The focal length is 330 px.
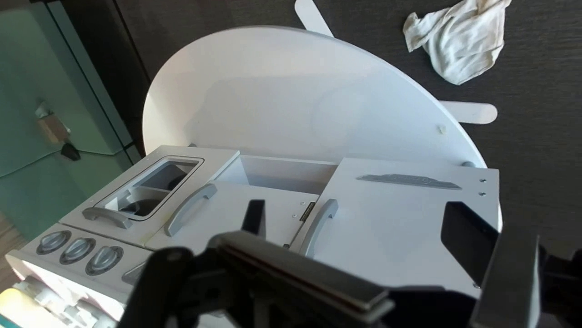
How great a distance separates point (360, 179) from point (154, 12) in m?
1.59

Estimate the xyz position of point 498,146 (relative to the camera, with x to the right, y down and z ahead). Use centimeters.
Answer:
(81.2, -7.9, 131.6)

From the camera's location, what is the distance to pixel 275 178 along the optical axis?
73.6 cm

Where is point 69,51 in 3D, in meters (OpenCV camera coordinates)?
(-1.066, -0.550, 1.600)

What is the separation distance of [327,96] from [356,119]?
0.236 feet

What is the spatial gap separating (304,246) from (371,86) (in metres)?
0.32

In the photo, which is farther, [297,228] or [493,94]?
[493,94]

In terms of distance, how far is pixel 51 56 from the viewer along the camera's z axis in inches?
61.65

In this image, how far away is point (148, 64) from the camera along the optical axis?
6.354 feet

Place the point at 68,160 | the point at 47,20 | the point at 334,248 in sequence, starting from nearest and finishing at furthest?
the point at 334,248 → the point at 47,20 → the point at 68,160

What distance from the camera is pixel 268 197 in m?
0.58

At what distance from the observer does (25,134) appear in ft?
6.22

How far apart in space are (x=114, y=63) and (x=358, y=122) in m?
1.80

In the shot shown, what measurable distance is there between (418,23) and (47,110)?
1949mm

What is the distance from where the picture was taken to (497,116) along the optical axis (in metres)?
1.25

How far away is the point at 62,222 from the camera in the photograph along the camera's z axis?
658 mm

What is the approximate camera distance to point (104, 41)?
1.92 m

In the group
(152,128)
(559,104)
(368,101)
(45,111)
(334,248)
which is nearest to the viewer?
(334,248)

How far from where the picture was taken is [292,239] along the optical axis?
489mm

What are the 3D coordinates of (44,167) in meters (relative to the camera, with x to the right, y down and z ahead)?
(-1.503, 0.010, 2.024)

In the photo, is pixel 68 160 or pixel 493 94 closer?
pixel 493 94

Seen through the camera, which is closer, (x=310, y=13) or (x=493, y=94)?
(x=493, y=94)

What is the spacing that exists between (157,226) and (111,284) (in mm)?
119
